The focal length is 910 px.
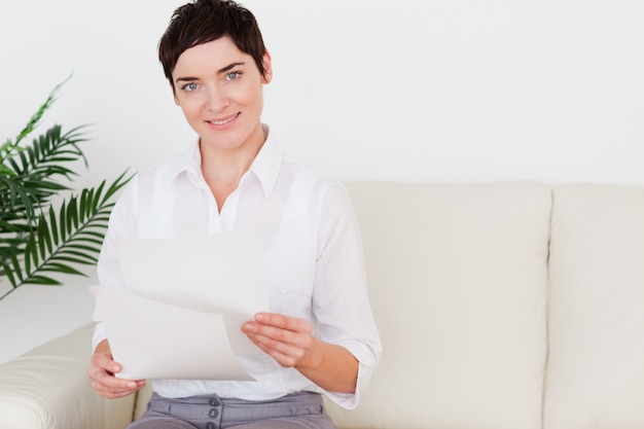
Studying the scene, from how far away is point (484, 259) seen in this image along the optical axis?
2.07 metres

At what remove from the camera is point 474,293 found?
80.6 inches

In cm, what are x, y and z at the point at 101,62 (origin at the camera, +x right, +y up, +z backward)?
(-62, 43, -258)

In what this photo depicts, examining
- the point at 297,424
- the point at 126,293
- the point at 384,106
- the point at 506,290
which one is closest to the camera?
the point at 126,293

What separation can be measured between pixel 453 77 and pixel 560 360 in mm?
812

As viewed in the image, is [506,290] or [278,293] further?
[506,290]

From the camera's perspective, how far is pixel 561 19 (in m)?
2.34

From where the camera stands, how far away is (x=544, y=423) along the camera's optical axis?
200cm

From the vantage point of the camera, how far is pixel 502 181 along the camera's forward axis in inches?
92.7

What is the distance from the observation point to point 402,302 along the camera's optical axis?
206cm

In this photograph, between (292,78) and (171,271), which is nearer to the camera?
(171,271)

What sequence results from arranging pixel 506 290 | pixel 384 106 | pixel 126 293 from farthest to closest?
pixel 384 106 > pixel 506 290 > pixel 126 293

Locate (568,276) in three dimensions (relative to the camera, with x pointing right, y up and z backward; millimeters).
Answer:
(556, -139, -2059)

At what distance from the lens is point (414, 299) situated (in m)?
2.06

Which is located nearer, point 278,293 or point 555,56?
point 278,293

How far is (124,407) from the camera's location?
2.05m

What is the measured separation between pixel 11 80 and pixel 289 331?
1.62 m

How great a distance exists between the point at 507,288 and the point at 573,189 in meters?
0.31

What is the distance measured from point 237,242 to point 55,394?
64 cm

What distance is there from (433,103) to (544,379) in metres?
0.80

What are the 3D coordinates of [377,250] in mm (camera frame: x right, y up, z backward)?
(127, -83, -2109)

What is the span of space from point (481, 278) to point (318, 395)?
54cm

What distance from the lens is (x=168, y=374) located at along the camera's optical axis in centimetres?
146
